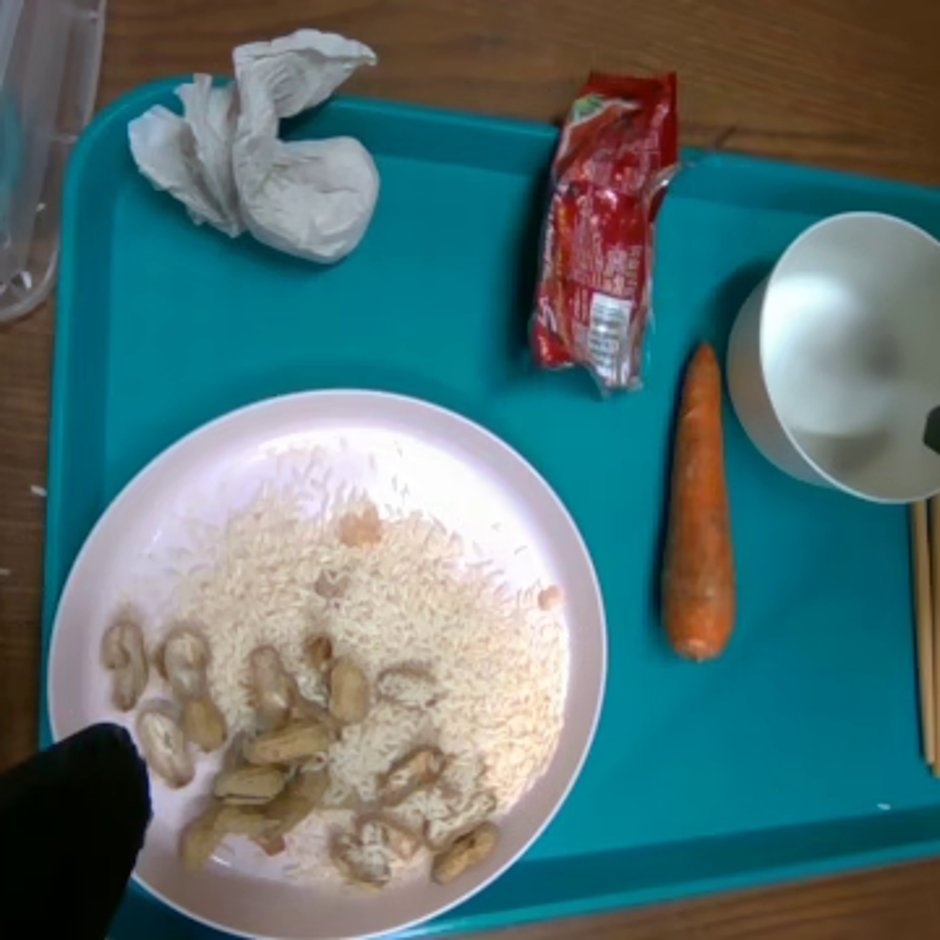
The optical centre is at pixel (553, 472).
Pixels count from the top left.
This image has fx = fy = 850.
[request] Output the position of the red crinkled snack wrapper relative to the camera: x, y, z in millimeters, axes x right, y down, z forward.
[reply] (26, -126, 338)
